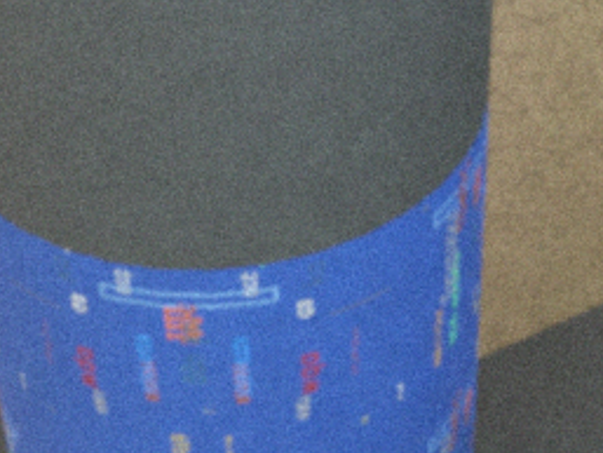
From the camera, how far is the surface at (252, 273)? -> 10 inches
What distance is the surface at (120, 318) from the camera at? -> 10 inches
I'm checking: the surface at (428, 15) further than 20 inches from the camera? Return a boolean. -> False
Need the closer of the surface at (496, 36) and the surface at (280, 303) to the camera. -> The surface at (280, 303)
